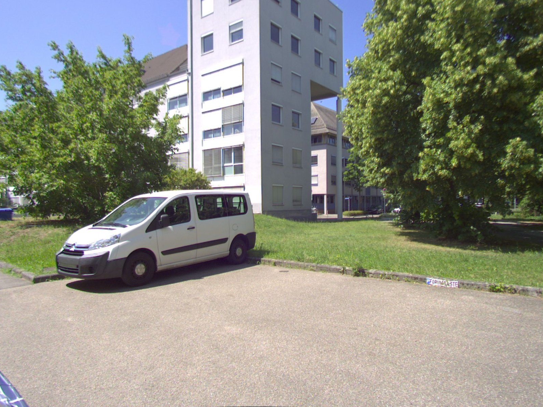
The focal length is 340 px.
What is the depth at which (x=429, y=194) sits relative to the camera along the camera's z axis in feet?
38.8

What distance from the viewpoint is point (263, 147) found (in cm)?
2502

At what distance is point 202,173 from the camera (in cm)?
2428

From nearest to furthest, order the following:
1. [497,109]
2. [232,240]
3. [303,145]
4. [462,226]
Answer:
[232,240] → [497,109] → [462,226] → [303,145]

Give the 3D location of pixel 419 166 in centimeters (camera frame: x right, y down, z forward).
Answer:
(478, -115, 1114)

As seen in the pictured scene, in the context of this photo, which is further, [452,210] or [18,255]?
[452,210]

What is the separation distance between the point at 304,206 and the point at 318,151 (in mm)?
24908

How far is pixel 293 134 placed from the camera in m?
28.0

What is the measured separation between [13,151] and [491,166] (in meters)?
18.2

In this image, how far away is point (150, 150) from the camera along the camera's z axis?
14.5 metres

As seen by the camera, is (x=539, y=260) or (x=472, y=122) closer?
(x=539, y=260)

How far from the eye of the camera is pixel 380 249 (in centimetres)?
864

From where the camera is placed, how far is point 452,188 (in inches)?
501

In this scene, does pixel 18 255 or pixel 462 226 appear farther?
pixel 462 226

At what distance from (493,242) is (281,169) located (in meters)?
17.3

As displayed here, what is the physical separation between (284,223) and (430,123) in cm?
878

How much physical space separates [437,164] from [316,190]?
138 feet

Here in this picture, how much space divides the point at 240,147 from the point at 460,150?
820 inches

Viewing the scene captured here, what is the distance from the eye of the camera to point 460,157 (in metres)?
9.96

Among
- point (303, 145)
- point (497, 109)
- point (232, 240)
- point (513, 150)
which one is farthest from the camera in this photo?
point (303, 145)

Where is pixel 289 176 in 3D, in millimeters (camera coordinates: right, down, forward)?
(1447, -2140, 27499)

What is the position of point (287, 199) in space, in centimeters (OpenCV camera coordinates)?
(130, -32, 2728)

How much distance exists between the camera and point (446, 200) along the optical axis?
12.9 m
